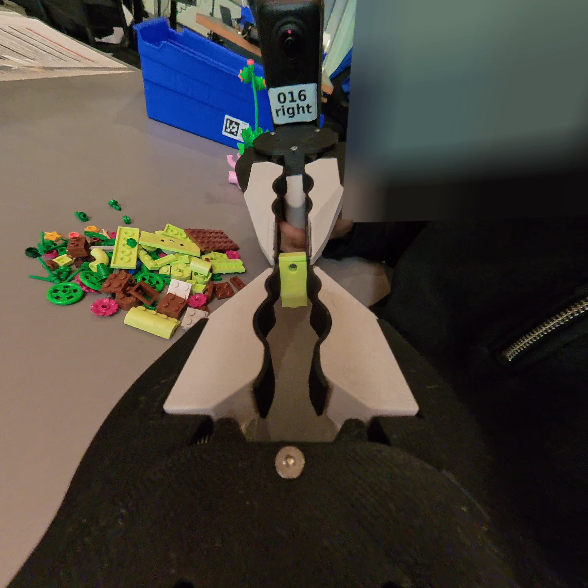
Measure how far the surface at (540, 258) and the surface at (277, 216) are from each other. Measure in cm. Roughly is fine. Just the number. 18
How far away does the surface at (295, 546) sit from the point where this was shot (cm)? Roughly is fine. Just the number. 4
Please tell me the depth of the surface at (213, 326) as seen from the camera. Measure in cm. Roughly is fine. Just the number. 9
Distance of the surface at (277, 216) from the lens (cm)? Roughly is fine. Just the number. 15
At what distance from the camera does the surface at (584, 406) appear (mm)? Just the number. 123
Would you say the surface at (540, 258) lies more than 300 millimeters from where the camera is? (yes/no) No
